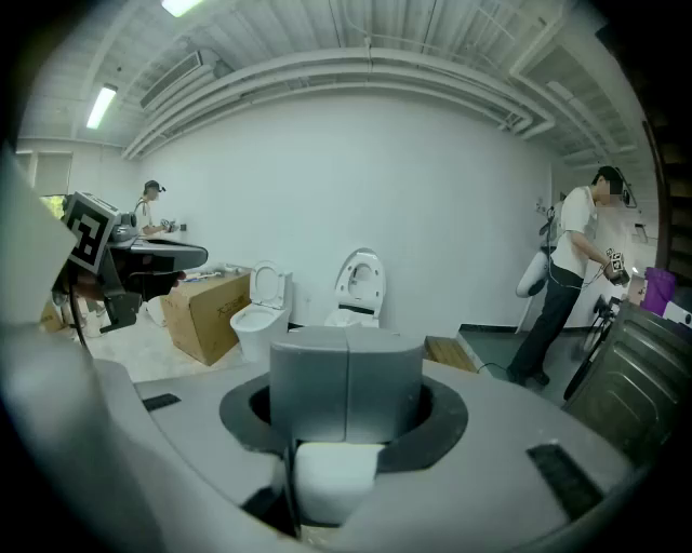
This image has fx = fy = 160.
From the lens, the toilet at (358, 288) is about 5 ft away.
From the spot at pixel (441, 292) to the toilet at (358, 288) it is 3 ft.
The spot at pixel (441, 292) sits 5 ft from the camera.
The spot at pixel (276, 151) and the spot at pixel (429, 255) are 6 ft apart.
Measured from the camera, the spot at pixel (202, 227) is 6 ft away.
The spot at pixel (261, 186) appears at a camera distance of 5 ft.
Given the spot at pixel (276, 151) and the spot at pixel (478, 180), the farther one from the lens is the spot at pixel (276, 151).
Taking depth into account, the spot at pixel (478, 180) and the spot at pixel (202, 227) are 10 ft apart.
